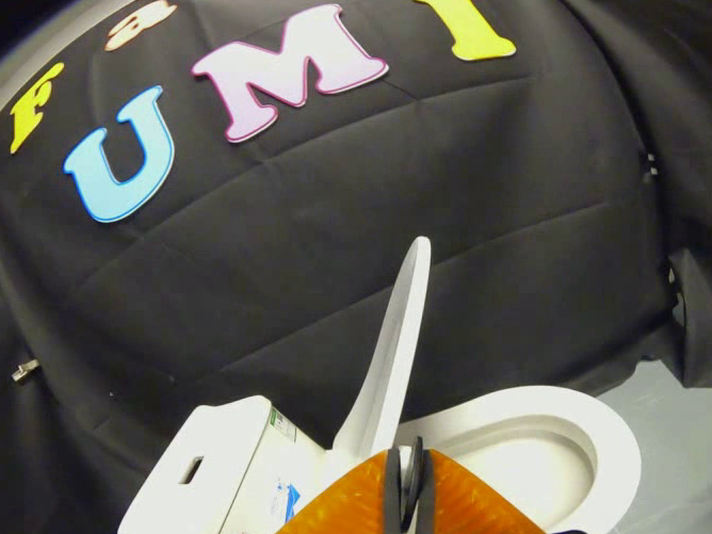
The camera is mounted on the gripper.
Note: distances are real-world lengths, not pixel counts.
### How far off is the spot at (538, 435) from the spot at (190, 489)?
504mm.

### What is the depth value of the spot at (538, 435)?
402mm.

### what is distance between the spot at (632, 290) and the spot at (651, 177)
374mm.

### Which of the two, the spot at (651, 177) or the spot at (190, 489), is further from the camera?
The spot at (651, 177).

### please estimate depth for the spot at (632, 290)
736mm.

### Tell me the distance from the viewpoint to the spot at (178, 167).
674mm.

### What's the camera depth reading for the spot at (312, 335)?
743mm.

